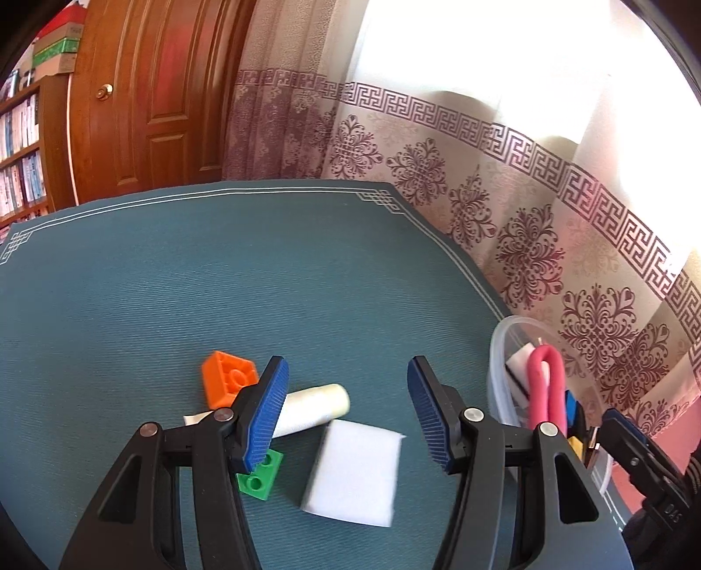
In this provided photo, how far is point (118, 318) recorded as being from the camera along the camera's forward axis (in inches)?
6.71

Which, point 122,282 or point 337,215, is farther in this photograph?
point 337,215

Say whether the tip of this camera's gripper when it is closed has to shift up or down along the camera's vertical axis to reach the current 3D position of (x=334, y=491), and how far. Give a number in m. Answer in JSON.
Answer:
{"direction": "down", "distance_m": 0.069}

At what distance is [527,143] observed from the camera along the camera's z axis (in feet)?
0.801

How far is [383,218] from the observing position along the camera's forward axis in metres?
0.397

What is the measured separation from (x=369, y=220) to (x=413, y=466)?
31.9cm

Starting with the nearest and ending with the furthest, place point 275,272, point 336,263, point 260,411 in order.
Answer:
point 260,411 < point 275,272 < point 336,263

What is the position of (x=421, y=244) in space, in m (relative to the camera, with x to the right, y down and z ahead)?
(0.105, -0.069, 0.365)

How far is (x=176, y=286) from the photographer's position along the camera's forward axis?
0.700ft

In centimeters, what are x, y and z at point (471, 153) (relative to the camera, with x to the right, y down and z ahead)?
(20.0, -22.5, 35.7)

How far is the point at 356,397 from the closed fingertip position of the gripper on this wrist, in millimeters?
69

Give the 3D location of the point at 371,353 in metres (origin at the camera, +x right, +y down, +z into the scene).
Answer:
(0.020, 0.049, 0.217)

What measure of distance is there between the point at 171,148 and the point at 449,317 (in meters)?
1.218

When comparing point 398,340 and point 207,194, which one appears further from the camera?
point 207,194

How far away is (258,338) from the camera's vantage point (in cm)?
20.0

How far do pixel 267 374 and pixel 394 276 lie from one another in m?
0.221

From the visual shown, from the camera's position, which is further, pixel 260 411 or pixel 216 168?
pixel 216 168

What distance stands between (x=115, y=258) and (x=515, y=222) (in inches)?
20.33

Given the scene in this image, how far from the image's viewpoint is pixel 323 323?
227 mm

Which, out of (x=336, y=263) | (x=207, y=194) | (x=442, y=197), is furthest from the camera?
(x=442, y=197)

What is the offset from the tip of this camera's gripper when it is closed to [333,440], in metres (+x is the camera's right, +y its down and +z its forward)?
(-0.007, 0.047, 0.004)

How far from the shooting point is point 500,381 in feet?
0.548

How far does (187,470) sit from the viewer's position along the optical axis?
4.65 inches

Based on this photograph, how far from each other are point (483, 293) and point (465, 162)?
0.219 metres

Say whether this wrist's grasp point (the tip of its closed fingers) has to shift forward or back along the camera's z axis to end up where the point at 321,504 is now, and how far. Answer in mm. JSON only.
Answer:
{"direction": "back", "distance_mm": 24}

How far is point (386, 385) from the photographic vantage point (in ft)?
0.648

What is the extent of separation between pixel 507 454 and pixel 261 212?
0.350 m
